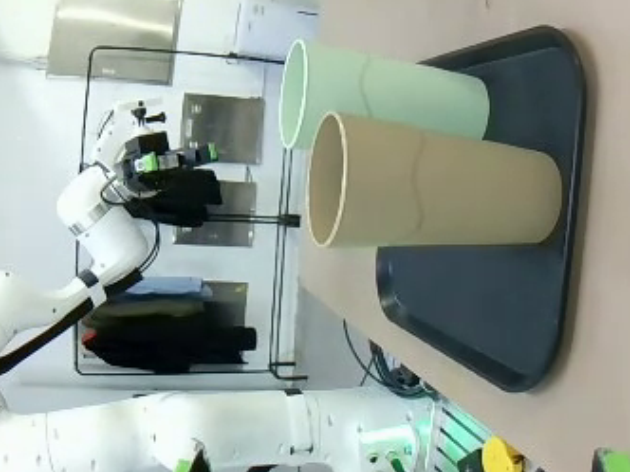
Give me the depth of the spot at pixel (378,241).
0.42 metres

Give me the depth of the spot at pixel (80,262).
4.15 metres

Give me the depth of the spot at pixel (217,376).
4.40 metres

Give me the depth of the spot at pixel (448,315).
0.60 metres

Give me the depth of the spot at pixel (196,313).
4.26 metres

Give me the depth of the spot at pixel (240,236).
4.35 metres

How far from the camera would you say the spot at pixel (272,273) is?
4.42 metres

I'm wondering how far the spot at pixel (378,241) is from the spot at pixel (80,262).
4.03 metres

